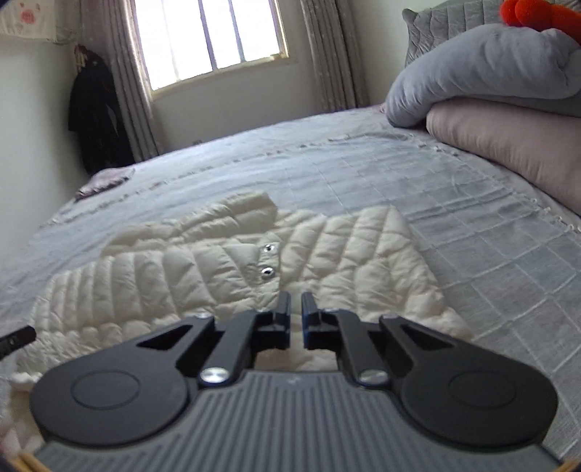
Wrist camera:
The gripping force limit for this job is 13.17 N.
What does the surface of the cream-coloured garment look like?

It has a puffy, quilted look with stitched lines running across it.

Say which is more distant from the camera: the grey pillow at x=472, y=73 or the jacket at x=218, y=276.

the grey pillow

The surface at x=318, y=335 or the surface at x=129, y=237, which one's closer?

the surface at x=318, y=335

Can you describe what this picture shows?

A cream quilted jacket is spread out on a bed with a grey cover, with black gripper parts in front, pillows to the right and a window behind.

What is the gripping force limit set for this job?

13.17 N

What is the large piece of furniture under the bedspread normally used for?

Sleeping or resting

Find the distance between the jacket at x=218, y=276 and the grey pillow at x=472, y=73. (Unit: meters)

0.602 meters

